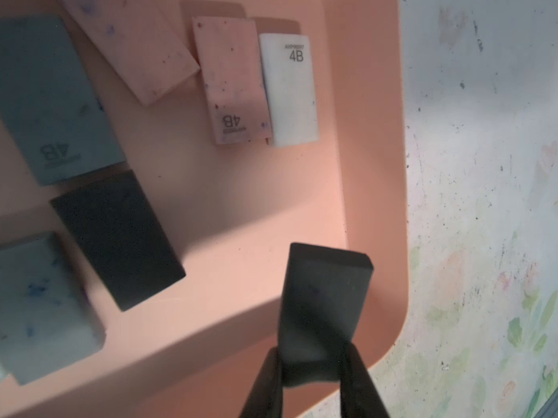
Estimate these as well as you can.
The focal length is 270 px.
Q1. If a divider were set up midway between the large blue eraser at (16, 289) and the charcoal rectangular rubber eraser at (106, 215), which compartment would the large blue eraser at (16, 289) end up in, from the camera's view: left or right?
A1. left

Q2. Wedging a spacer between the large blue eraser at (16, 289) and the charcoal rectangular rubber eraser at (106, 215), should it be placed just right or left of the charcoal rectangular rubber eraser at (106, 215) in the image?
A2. left

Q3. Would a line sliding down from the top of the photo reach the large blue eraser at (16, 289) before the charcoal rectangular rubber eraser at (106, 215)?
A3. no

